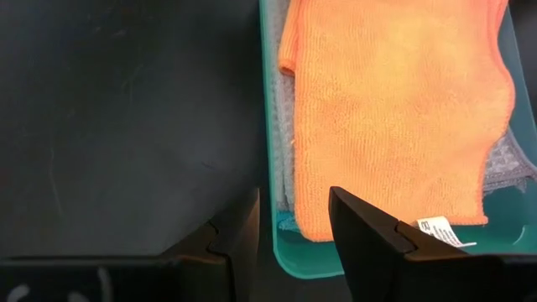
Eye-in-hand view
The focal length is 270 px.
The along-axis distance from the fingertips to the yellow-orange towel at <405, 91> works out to 8.7 cm.
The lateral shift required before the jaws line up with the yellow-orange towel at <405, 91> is 7.9 cm to the right.
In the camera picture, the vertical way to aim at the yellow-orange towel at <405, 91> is up.
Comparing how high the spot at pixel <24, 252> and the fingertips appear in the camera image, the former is lower.
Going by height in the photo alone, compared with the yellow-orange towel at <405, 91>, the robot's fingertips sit lower.
